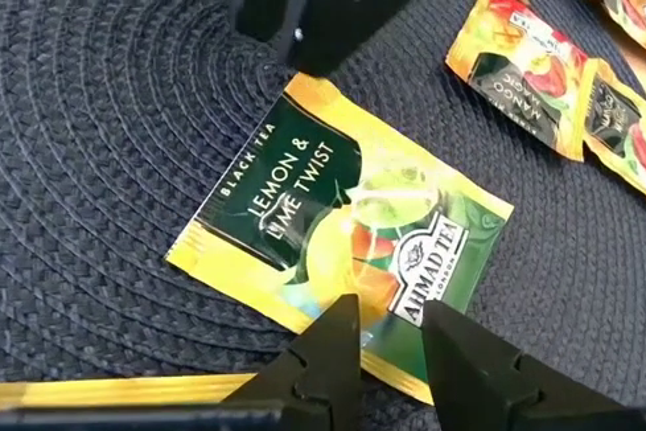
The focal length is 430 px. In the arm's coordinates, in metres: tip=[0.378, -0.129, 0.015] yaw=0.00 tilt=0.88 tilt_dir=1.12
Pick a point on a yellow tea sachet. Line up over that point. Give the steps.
Yellow tea sachet: at (338, 216)
Spot straight below the gripper: (389, 319)
Offset right in the picture: about -0.015 m
Offset up in the picture: about 0.025 m
Picture right, in the arm's axes = (cos(yaw), sin(yaw)) = (cos(0.00), sin(0.00)) = (1.000, 0.000)
Picture up, in the arm's axes = (-sin(yaw), cos(yaw)) = (0.000, 1.000)
Move = offset right * picture right + offset up * picture up = -0.015 * (1.000, 0.000) + 0.025 * (0.000, 1.000) = (-0.015, 0.025) m
New position = tip + move = (0.378, -0.129) + (-0.015, 0.025) = (0.363, -0.104) m
Distance to move = sqrt((-0.015)^2 + 0.025^2) = 0.029 m
Lined up to begin with (within 0.02 m)? 0.029 >= 0.02, so no
